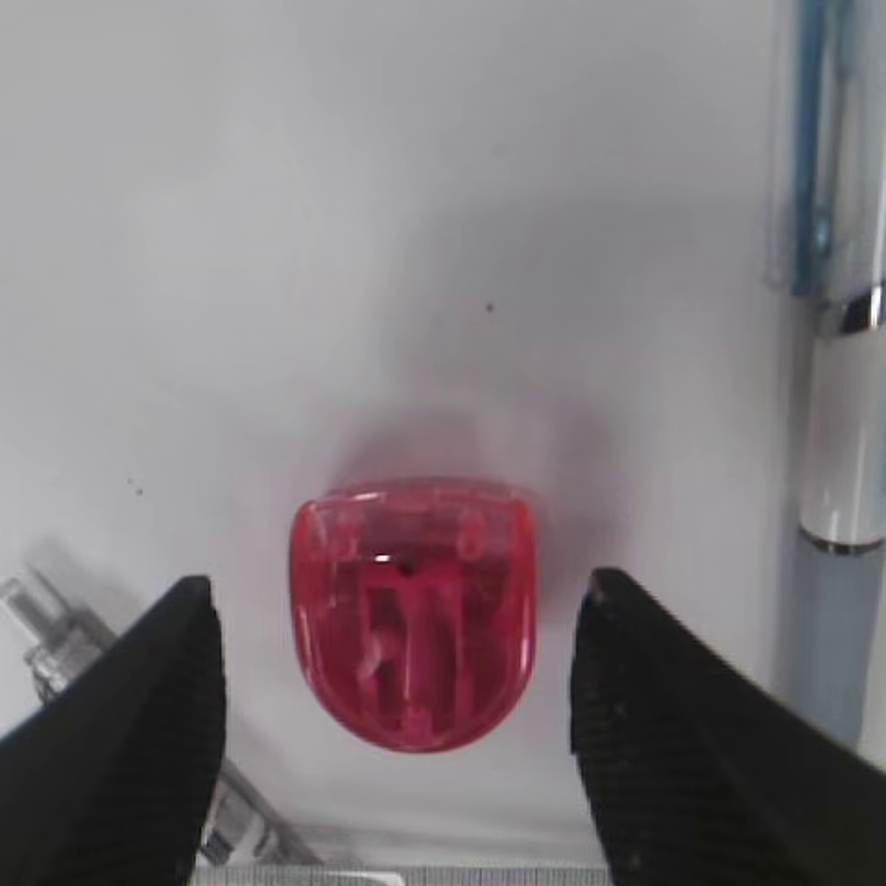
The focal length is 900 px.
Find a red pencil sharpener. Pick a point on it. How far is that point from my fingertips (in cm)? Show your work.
Where the fingertips would meet: pixel (391, 598), depth: about 12.1 cm
Red pencil sharpener: pixel (410, 571), depth: about 13.1 cm
Ahead = object depth - fingertip depth = 13.1 - 12.1 = 1.0 cm
Right of the fingertips: about 0.3 cm
Down from the fingertips: about -0.2 cm
Total distance = sqrt(ahead^2 + right^2 + down^2) = sqrt(1.0^2 + 0.3^2 + (-0.2)^2) = 1.1 cm
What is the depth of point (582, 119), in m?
0.12
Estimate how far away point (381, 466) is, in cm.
14.2
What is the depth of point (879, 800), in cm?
6.9
